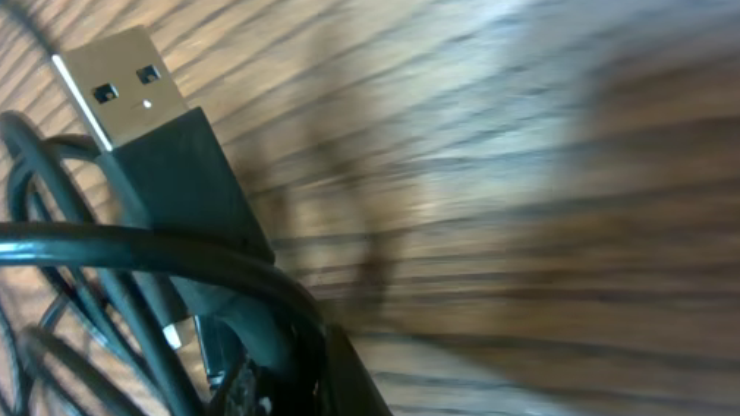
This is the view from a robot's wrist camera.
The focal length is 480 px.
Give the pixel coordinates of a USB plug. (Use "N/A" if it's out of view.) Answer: (129, 85)
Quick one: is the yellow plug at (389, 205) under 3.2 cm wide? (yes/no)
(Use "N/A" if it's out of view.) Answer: N/A
